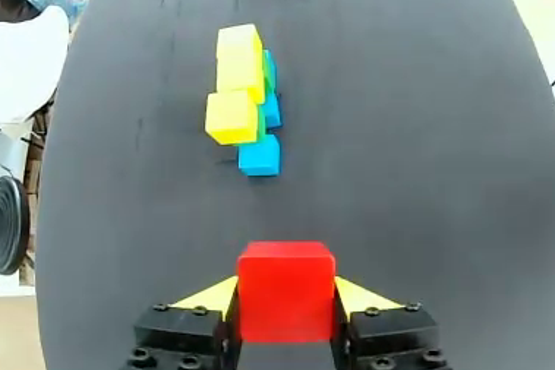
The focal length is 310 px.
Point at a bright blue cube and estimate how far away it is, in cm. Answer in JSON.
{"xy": [259, 158], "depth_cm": 26.5}
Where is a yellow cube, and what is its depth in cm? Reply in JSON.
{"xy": [230, 110], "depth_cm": 21.6}
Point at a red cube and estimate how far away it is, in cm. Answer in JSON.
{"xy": [286, 275], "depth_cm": 9.3}
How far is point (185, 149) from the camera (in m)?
0.31
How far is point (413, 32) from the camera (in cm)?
30.9
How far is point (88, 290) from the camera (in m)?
0.29
